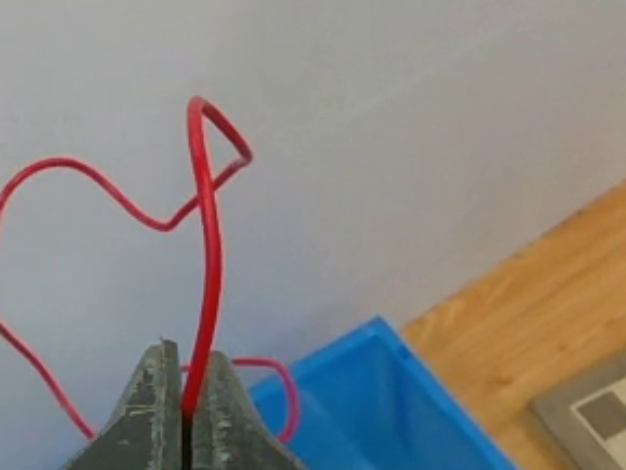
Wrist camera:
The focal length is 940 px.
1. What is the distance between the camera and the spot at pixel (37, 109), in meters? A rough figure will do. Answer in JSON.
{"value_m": 0.46}
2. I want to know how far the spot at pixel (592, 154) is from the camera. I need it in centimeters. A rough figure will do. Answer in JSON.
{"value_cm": 81}
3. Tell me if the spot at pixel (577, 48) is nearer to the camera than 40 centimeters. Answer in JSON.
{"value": false}
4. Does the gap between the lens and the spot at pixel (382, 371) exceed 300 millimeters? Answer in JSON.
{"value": true}
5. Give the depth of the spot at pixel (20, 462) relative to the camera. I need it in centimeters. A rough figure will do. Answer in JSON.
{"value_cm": 59}
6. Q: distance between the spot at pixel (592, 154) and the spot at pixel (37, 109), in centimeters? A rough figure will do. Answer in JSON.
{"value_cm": 51}
